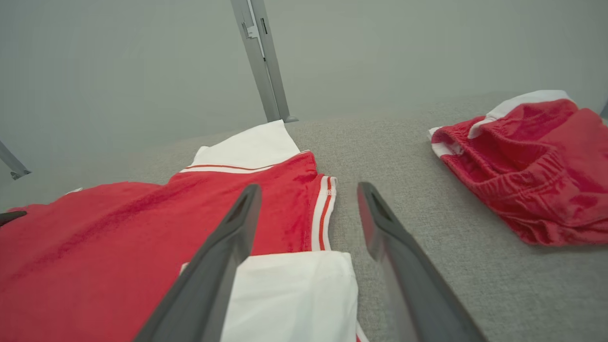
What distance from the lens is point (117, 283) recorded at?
0.19m

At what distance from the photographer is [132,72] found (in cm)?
64.8

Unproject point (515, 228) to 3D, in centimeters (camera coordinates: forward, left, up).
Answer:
(16.9, -15.0, -4.1)

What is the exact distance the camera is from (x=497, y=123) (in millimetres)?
202

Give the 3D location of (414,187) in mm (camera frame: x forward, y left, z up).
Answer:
(221, -100, -15)

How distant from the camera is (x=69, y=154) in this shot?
2.643ft

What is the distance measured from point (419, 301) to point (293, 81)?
0.67m

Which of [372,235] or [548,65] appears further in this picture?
[548,65]

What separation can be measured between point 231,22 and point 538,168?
2.119ft

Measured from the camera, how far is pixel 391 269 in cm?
7.3

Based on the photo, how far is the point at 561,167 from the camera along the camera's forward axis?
14.9cm

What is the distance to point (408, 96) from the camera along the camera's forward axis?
678 mm

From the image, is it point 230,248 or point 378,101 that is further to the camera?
point 378,101

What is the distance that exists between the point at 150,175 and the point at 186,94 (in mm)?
436

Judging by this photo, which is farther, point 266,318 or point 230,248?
point 266,318

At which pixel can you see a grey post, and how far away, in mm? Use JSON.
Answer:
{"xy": [261, 59], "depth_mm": 631}

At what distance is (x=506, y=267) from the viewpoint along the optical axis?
0.505 feet

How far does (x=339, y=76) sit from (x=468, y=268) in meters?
0.59
